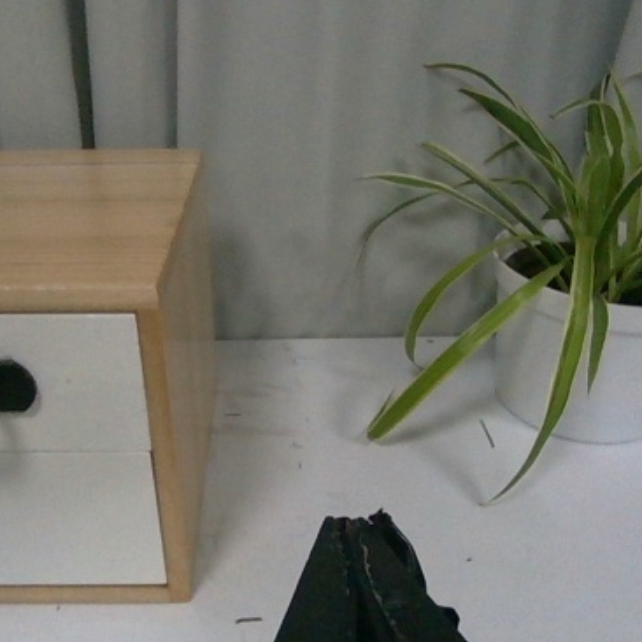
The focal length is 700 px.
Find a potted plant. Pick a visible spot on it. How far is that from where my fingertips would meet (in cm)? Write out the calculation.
Where the fingertips would meet: at (317, 531), depth ≈ 10.0 cm
Potted plant: at (625, 265), depth ≈ 52.9 cm
Ahead = object depth − fingertip depth = 52.9 − 10.0 = 42.9 cm
Right of the fingertips ≈ 26.9 cm
Down from the fingertips ≈ -10.6 cm
Total distance = √(ahead² + right² + down²) = √(42.9² + 26.9² + (-10.6)²) = 51.7 cm
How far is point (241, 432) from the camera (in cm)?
57.2
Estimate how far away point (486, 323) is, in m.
0.48
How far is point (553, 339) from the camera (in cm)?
51.2
